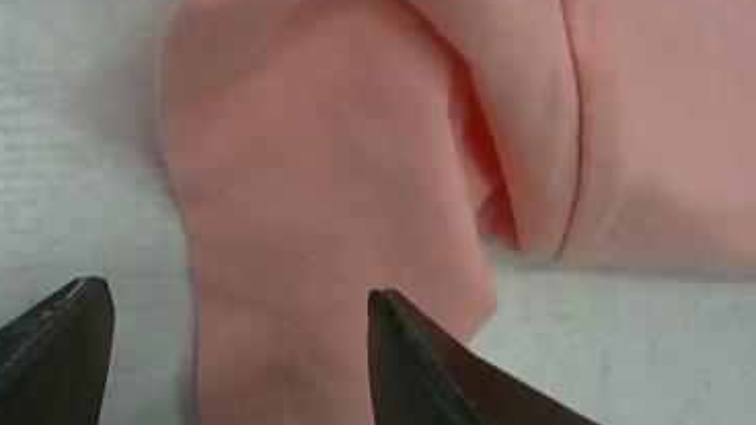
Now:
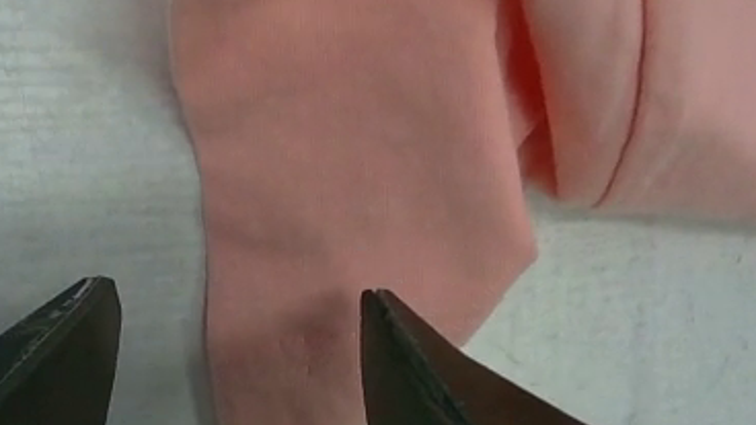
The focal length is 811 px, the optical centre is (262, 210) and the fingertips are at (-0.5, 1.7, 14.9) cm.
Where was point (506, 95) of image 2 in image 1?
[462, 161]
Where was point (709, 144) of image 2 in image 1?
[651, 199]
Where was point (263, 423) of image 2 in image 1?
out of view
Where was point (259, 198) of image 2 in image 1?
[242, 258]
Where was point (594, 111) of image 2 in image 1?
[543, 174]
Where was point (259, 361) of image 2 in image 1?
[246, 410]
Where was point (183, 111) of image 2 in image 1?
[172, 182]
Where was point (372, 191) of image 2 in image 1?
[345, 251]
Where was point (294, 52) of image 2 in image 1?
[270, 127]
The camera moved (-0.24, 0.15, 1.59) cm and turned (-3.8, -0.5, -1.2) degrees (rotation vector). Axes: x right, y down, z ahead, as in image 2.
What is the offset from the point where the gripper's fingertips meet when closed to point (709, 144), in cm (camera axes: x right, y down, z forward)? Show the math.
Same point in image 1: (651, 199)
Lens distortion: small
Corrected for the turn = (651, 199) rotated by (3.8, 0.5, 1.2) degrees = (662, 153)
Shift in x = 662 − 709 = -47 px
Pixels from centre = 662 − 262 = 400 px
Depth = (focal length × move right − pixels from centre × move ahead) / shift = (811 × (-0.24) − 400 × 1.59) / (-47) = (-194.64 − 636) / (-47) = -830.64 / (-47) = 17.7 cm
Right of the camera ≈ 9.9 cm
Down from the camera ≈ -1.5 cm
Offset = (right, down, depth) − fingertips = (9.9, -1.5, 17.7) − (-0.5, 1.7, 14.9) = (10.4, -3.2, 2.8) cm
Between the fingers? no
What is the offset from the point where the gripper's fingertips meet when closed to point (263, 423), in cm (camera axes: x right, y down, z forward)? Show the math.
Same point in image 1: out of view, so can't triangulate
Depth by eye ≈ 17.5 cm
Right of the camera = (x − centre x) × depth / focal length = (263 − 262) × 17.5 / 811 = 0.0 cm
Down from the camera = (y − centre y) × depth / focal length = (423 − 210) × 17.5 / 811 = 4.6 cm
Offset = (right, down, depth) − fingertips = (0.0, 4.6, 17.5) − (-0.5, 1.7, 14.9) = (0.5, 2.9, 2.6) cm
Between the fingers? no
